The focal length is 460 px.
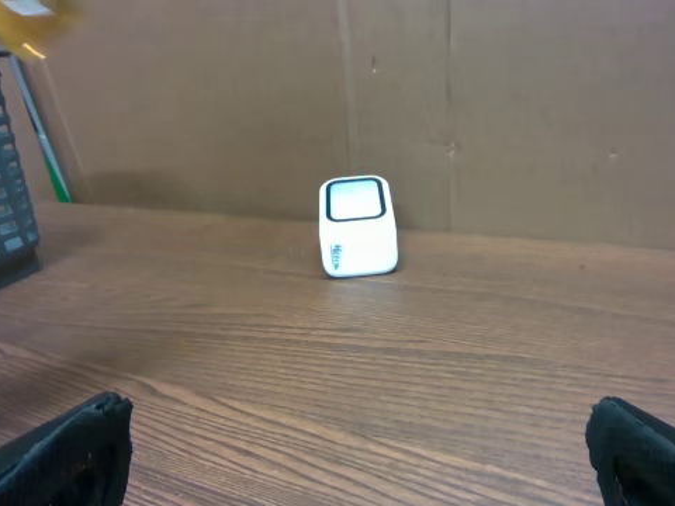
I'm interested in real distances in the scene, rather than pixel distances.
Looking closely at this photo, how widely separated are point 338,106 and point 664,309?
464mm

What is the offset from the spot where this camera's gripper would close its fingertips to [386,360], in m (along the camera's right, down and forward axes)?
(0.036, 0.060, 0.304)

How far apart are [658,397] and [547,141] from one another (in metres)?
0.323

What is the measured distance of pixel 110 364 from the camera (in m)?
0.441

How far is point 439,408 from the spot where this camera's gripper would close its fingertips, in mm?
269

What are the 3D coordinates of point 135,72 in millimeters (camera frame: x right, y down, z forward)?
(-338, -305, 791)

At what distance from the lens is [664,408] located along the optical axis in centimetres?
31.1

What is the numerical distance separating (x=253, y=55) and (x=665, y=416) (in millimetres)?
645

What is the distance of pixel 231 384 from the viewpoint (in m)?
0.397

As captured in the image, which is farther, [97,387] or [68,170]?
[68,170]

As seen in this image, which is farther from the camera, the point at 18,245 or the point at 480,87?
the point at 18,245

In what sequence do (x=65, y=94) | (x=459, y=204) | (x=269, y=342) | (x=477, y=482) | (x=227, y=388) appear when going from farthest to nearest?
(x=65, y=94)
(x=459, y=204)
(x=269, y=342)
(x=227, y=388)
(x=477, y=482)

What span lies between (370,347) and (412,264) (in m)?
0.170

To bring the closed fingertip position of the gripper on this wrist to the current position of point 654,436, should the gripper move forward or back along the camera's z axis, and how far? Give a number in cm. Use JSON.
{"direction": "back", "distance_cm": 2.4}

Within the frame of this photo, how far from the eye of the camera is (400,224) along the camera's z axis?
2.198 ft

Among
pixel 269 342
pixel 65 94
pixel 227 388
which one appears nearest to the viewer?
pixel 227 388

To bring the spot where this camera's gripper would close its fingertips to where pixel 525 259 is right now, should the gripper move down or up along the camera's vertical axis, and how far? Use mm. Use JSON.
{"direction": "up", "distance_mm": 27}

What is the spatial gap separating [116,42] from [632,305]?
85.1 centimetres

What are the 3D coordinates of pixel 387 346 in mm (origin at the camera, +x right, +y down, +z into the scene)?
(47, 86, 417)

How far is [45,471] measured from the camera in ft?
0.243

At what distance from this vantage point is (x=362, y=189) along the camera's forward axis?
57.7 cm

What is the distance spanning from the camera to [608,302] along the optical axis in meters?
0.437

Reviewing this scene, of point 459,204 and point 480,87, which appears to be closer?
point 480,87

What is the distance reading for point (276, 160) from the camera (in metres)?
0.726

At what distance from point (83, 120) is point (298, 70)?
1.663 feet

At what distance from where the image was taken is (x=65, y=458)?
78 millimetres

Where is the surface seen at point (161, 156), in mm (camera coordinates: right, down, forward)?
(-316, -174, 848)
